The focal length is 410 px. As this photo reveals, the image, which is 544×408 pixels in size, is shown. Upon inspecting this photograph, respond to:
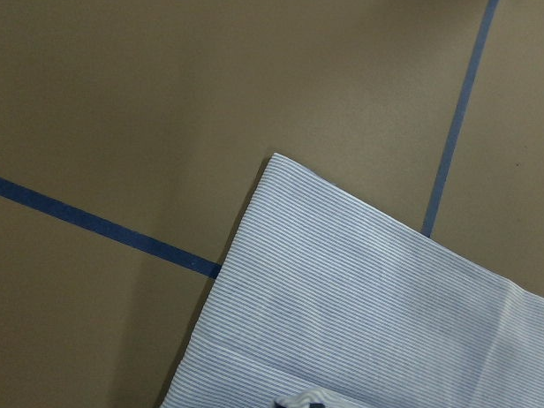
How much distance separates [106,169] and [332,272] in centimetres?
17.3

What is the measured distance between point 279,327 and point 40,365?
0.150 meters

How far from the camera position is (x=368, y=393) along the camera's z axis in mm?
300

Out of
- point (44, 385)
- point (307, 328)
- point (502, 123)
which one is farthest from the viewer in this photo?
point (502, 123)

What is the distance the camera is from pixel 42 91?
262 mm

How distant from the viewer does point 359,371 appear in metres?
0.299

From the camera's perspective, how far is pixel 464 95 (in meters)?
0.363

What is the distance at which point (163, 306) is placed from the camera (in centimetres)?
27.0

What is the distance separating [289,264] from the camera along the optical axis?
0.966 ft

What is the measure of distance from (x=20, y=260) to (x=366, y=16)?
1.023 ft

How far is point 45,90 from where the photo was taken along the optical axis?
262 mm

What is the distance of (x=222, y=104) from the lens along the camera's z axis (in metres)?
0.296

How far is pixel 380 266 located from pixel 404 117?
12.5cm

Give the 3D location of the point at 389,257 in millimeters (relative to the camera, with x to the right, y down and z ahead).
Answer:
(92, 42, 319)

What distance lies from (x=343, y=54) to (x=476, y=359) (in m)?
0.270

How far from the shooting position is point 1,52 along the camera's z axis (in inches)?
10.11

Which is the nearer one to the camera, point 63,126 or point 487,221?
point 63,126

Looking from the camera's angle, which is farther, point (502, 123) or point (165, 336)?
point (502, 123)

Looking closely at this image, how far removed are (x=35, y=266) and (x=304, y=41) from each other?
0.247m

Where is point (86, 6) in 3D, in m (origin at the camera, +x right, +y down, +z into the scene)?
(-0.124, -0.132, 0.275)

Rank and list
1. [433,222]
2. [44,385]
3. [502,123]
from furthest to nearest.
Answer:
[502,123], [433,222], [44,385]

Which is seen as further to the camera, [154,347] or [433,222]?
[433,222]

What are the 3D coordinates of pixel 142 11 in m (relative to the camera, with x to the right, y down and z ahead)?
(-0.090, -0.134, 0.286)
